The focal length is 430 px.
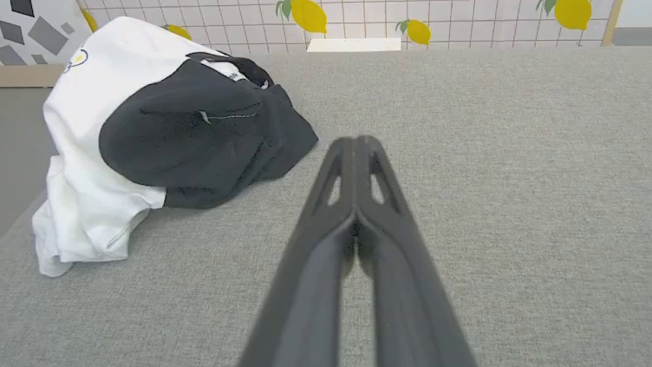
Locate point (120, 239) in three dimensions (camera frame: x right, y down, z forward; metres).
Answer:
(-0.132, 0.035, 0.282)

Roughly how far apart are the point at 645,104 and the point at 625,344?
0.743 feet

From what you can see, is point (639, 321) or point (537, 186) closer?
point (639, 321)

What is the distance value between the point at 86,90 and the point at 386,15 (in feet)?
2.518

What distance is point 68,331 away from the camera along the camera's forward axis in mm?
262

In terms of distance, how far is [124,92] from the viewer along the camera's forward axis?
267mm

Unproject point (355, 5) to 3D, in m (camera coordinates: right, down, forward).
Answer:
(0.067, -0.402, 0.906)

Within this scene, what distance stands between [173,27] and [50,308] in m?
0.883

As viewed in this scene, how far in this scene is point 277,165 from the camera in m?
0.316

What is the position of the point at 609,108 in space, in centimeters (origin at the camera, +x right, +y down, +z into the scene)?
(23.7, -6.1, 33.7)

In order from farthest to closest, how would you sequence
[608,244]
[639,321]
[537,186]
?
1. [537,186]
2. [608,244]
3. [639,321]

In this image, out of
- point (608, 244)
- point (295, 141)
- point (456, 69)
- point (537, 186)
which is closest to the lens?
point (608, 244)

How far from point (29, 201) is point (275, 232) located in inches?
32.62

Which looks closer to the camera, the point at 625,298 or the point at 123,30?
the point at 625,298

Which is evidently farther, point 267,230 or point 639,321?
point 267,230

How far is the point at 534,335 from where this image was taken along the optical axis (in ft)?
0.733

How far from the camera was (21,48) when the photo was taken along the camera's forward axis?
1.111m

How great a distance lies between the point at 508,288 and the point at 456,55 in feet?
0.949

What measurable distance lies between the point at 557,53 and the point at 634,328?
0.309 m

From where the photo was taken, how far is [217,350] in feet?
0.791

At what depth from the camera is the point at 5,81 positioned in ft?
3.957

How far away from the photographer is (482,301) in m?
0.238

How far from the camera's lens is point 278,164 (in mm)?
317
